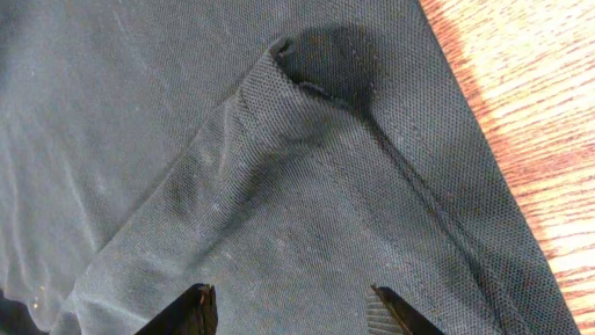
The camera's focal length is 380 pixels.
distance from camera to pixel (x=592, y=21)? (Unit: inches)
3.3 inches
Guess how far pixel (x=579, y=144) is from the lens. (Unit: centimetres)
9.2 centimetres
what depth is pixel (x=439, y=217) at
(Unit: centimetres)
11.0 centimetres
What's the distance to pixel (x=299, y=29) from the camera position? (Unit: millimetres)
115 millimetres
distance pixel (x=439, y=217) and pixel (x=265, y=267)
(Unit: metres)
0.068 metres
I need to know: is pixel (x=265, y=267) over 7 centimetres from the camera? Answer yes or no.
yes
